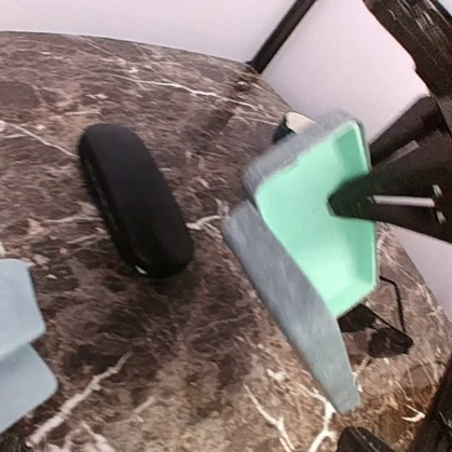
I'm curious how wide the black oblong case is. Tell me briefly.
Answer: Looks like 0.063 m.
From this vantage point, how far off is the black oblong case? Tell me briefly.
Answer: Looks like 0.291 m.
